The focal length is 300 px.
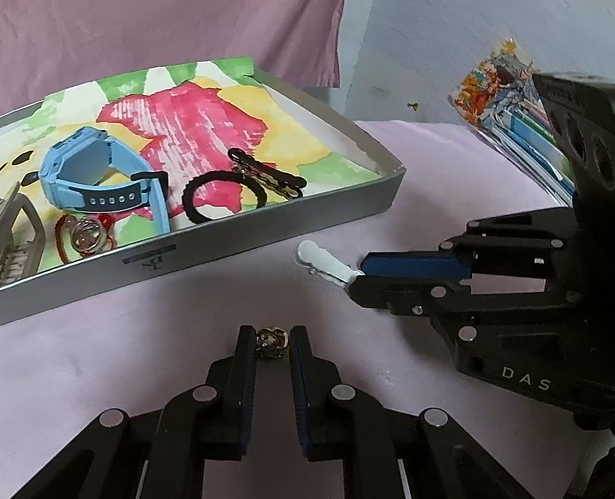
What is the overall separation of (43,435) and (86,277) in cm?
7.4

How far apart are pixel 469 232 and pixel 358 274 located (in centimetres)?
6.9

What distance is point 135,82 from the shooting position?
24.3 cm

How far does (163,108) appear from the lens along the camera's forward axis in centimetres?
24.8

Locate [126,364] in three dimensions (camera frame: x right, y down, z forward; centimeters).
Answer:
(-7.4, 4.8, 10.4)

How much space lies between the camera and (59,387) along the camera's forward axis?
85mm

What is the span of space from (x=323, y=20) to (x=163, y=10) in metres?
0.571

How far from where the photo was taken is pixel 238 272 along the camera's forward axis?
0.150m

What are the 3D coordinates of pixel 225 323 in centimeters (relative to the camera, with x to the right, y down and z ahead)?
(-3.6, 3.3, 12.9)

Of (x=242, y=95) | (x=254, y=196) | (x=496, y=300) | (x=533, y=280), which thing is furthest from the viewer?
(x=242, y=95)

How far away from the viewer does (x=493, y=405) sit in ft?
0.427

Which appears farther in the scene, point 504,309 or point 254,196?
point 254,196

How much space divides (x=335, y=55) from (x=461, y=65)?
491 mm

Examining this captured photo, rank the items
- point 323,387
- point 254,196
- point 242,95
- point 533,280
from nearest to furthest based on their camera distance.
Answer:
point 323,387 → point 254,196 → point 533,280 → point 242,95

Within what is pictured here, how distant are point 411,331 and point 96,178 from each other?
0.698 ft

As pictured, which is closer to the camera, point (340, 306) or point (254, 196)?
point (340, 306)

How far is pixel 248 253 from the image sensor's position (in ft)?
0.520

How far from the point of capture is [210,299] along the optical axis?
13.6 centimetres

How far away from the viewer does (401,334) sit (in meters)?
0.149

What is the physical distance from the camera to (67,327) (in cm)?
10.3

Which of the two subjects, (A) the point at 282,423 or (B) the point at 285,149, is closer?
(A) the point at 282,423

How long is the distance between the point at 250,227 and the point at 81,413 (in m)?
0.113

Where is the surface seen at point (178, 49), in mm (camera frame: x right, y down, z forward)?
(-358, -596, 690)
